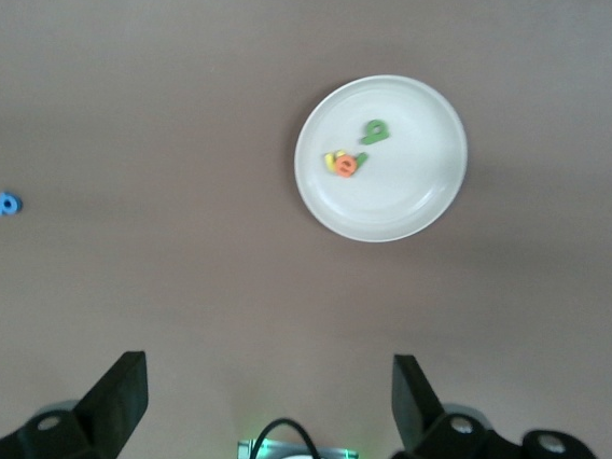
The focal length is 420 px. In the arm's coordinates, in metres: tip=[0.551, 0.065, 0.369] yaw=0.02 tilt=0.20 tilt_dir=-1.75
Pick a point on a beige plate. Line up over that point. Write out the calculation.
Beige plate: pixel (417, 178)
Spot straight below the gripper: (300, 171)
Error right in the image ≈ 0.142 m
Error up in the image ≈ -0.013 m
Image right, in the arm's axes = (cos(yaw), sin(yaw)) = (cos(0.02), sin(0.02)) = (1.000, 0.020)
Image up, in the arm's axes = (-sin(yaw), cos(yaw)) = (-0.020, 1.000)
Move = error right × image right + error up × image up = 0.142 × (1.000, 0.020) + (-0.013) × (-0.020, 1.000) = (0.142, -0.010) m
New position = tip + move = (0.551, 0.065) + (0.142, -0.010) = (0.693, 0.055) m
Length of the move = √(0.142² + (-0.010)²) = 0.142 m
Lined up before the move (within 0.02 m)? 0.142 ≥ 0.02, so no
